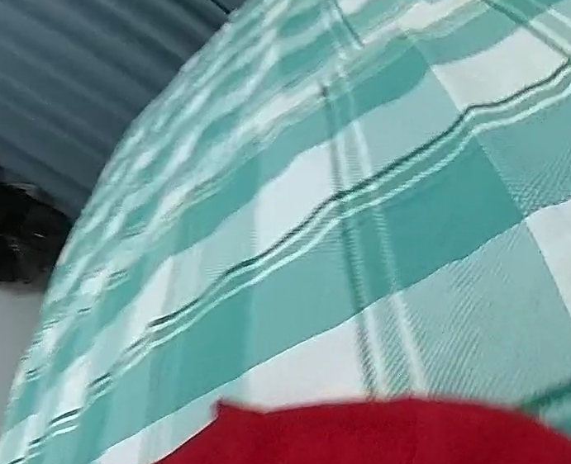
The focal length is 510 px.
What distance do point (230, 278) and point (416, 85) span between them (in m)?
0.181

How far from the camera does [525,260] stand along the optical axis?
0.581 ft

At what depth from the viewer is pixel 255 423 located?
0.223 metres

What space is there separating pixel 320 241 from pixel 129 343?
218 millimetres

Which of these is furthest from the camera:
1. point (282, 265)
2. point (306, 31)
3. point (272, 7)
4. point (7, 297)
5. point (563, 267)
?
point (7, 297)

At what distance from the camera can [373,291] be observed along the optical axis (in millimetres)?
229

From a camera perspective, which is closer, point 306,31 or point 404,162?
point 404,162

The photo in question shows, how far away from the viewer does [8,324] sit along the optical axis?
216.3 cm

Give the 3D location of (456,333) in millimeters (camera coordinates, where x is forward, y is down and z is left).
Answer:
(180, 36, -65)

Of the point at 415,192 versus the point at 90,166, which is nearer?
the point at 415,192

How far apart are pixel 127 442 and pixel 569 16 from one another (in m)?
0.396

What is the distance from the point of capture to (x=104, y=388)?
40.0 cm

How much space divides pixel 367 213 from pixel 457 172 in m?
0.055

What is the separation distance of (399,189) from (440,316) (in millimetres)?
91

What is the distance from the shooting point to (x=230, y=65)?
808mm

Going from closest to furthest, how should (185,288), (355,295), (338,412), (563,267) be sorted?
(563,267) → (338,412) → (355,295) → (185,288)

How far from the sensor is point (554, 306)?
15.6 centimetres

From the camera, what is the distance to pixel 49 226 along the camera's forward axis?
2222 mm

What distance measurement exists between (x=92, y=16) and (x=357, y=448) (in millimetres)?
2228

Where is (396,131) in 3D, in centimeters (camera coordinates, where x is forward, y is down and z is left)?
(30.1, -6.4, -6.7)

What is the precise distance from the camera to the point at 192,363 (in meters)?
0.306

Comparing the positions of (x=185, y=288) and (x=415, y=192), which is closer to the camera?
(x=415, y=192)

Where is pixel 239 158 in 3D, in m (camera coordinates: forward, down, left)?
(0.470, -0.070, 0.042)
